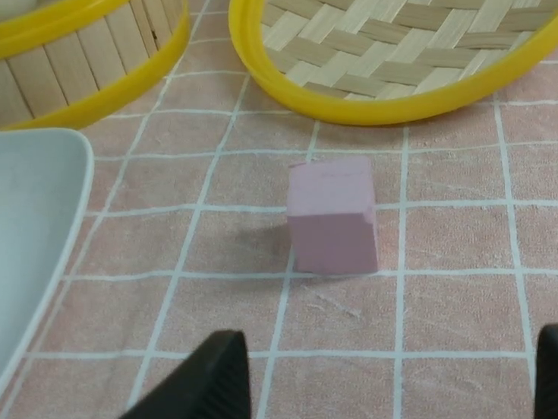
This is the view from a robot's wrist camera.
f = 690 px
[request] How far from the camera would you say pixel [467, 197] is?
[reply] 0.306 metres.
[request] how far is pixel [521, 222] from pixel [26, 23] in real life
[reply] 0.258 metres.
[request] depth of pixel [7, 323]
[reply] 0.295 metres.
